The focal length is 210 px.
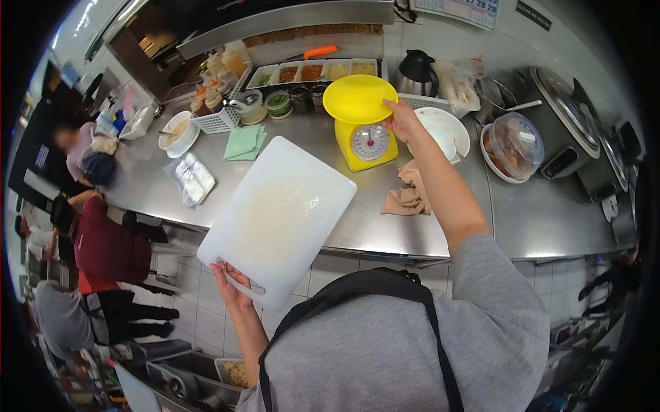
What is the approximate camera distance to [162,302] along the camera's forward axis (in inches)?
51.54

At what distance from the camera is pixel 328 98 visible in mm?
424

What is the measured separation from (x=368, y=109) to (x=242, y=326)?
519mm

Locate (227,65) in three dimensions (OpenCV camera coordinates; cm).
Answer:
(-37.0, -52.1, 56.5)

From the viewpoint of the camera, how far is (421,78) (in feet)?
1.607

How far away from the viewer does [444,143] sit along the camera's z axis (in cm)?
47.4

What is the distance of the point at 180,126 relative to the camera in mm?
671

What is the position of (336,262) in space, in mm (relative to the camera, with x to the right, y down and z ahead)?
(41, 335, 1301)

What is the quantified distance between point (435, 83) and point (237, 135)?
0.632 m

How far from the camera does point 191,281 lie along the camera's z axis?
1.359m

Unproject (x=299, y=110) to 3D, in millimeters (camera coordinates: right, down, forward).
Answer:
(-101, -329, 646)

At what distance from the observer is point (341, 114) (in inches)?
16.51

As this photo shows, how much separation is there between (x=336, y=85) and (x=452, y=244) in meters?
0.400

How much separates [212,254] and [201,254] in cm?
2.7

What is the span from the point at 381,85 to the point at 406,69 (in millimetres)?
192

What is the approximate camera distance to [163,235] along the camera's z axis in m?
1.538

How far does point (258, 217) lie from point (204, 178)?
342 millimetres

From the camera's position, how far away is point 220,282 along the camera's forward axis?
0.357m
